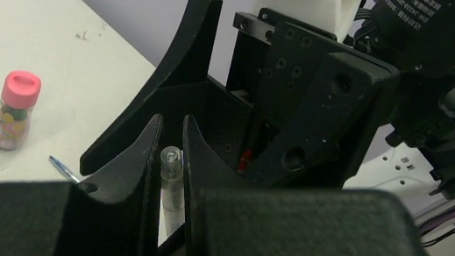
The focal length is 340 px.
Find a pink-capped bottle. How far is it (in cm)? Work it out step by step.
Location: (22, 85)
Edges: (0, 106), (30, 115)
Span in the image = sqrt((30 - 0)^2 + (115 - 106)^2) = 31 px
True span: about 3.8 cm
Distance = focal length * true span / span in the image = 340 * 3.8 / 31 = 41.7 cm
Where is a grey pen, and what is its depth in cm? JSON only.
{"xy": [59, 165], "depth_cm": 50.0}
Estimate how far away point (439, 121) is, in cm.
22.5
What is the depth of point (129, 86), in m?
0.697
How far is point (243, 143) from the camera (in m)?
0.191
